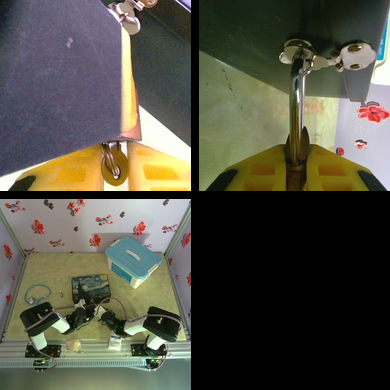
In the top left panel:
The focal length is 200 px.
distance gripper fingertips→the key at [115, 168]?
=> 14 mm
